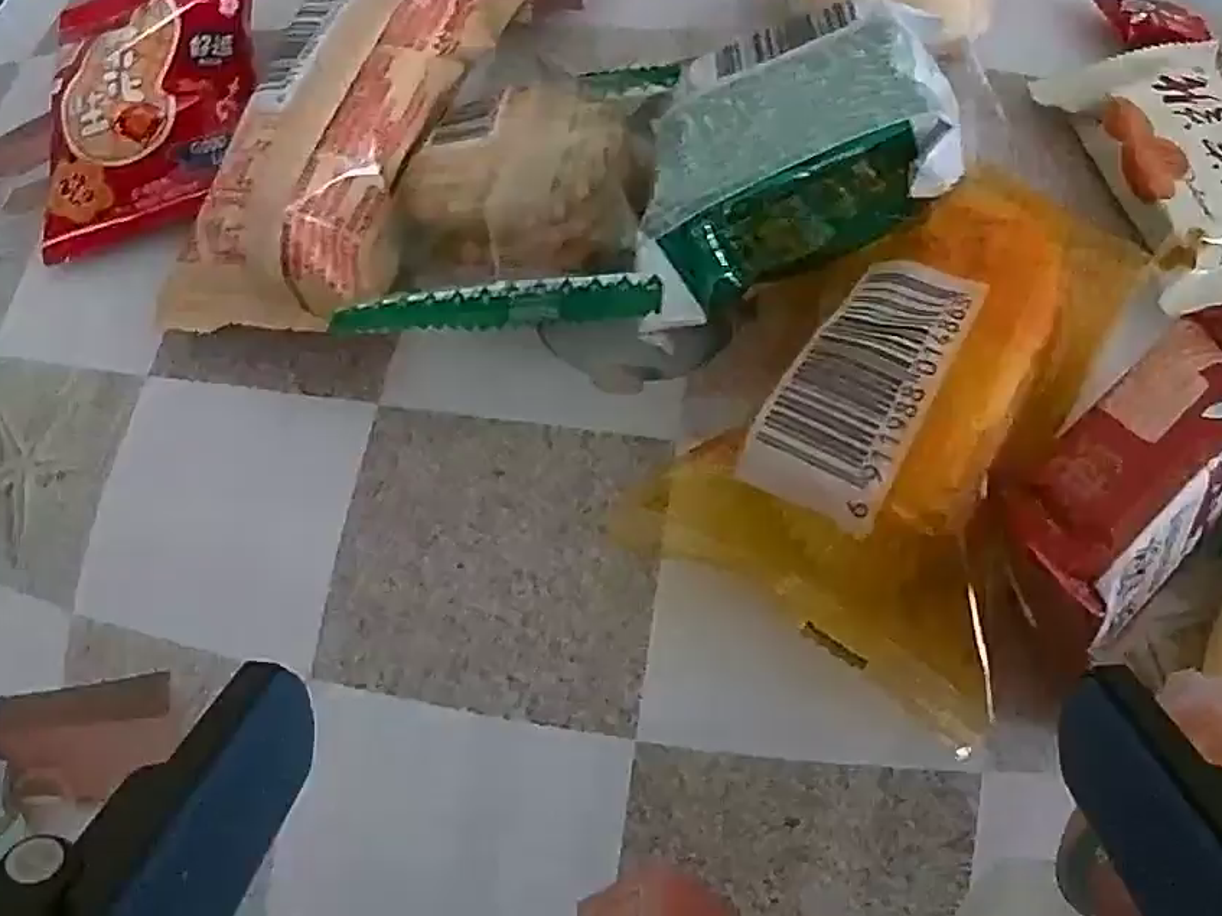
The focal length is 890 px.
(1) If a tape measure were stretched from the red pack at (144, 106) to the red-and-white pack at (1147, 495), which way would it unroll in the image, right or left?
Solution: right
(2) Which side of the red pack at (144, 106), left or right from the camera's view, is farther from the barcode for a hand to reach in?
Solution: left
(3) Wiping the photo from its left edge toward its right edge, which gets reached sooner, the red-and-white pack at (1147, 495) or the barcode?
Solution: the barcode
